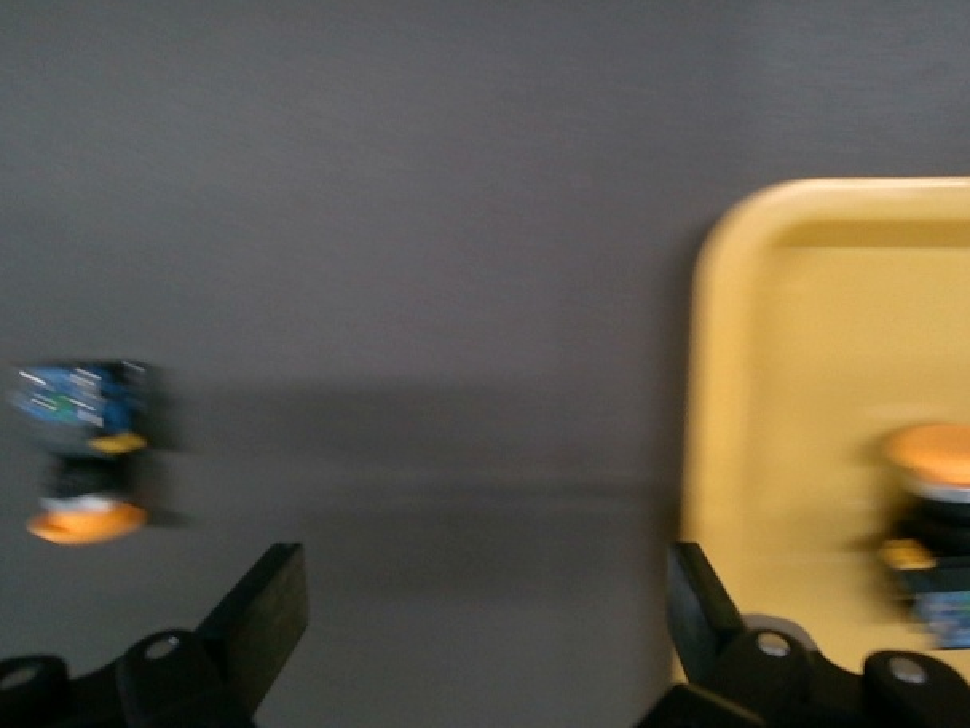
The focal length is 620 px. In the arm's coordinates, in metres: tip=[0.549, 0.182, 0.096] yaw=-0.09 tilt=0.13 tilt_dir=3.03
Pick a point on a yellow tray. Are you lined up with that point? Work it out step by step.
Yellow tray: pixel (855, 312)
Where the gripper would land: (519, 455)
Offset right in the image: about 0.134 m
Offset up in the image: about 0.062 m
Image right, in the arm's axes = (cos(yaw), sin(yaw)) = (cos(-0.09), sin(-0.09)) = (0.996, -0.090)
Image up, in the arm's axes = (-sin(yaw), cos(yaw)) = (0.090, 0.996)
Move = offset right * image right + offset up * image up = 0.134 * (0.996, -0.090) + 0.062 * (0.090, 0.996) = (0.139, 0.050) m
New position = tip + move = (0.549, 0.182) + (0.139, 0.050) = (0.688, 0.232) m
Distance to move = sqrt(0.139^2 + 0.050^2) = 0.148 m
Lined up (within 0.02 m)? 0.148 >= 0.02, so no
